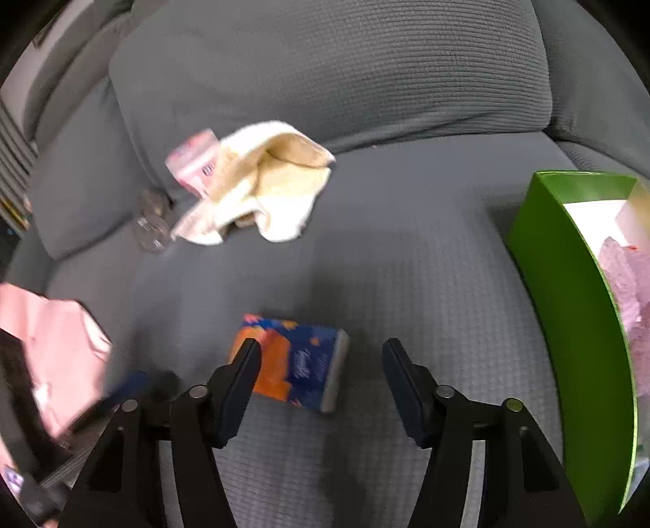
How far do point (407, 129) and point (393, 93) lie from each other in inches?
1.96

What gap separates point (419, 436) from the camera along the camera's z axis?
0.07 metres

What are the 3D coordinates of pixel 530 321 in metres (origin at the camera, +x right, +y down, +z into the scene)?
(0.147, 0.031, 0.130)

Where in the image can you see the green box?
(569, 284)

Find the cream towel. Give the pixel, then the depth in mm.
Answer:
[264,191], 253 mm

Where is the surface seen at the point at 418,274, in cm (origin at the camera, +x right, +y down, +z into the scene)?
(7.1, -0.3, 17.8)

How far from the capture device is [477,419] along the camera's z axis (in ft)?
0.20

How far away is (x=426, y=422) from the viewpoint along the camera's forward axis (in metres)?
0.07

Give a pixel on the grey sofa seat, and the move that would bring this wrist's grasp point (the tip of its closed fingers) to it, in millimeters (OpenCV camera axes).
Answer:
(406, 284), offset (61, -32, 48)

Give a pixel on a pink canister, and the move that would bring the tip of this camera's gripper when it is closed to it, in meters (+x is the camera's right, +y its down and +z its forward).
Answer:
(191,163), offset (-0.136, -0.155, 0.085)

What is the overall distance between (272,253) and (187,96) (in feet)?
0.84

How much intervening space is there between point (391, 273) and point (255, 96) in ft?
0.83

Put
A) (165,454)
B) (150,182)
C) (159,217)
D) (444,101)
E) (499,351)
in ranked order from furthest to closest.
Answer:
(150,182)
(159,217)
(444,101)
(165,454)
(499,351)

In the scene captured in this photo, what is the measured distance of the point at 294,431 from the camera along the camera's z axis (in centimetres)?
14.6

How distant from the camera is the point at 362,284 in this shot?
0.19 meters

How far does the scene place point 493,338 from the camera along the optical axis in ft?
0.45

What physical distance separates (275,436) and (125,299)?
30.6 centimetres

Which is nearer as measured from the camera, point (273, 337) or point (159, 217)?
point (273, 337)

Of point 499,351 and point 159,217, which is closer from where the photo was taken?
point 499,351

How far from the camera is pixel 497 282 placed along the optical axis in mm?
153

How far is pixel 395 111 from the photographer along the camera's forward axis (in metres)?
0.24

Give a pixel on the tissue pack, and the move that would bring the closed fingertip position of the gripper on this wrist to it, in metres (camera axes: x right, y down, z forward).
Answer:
(293, 364), offset (-0.019, 0.015, 0.016)
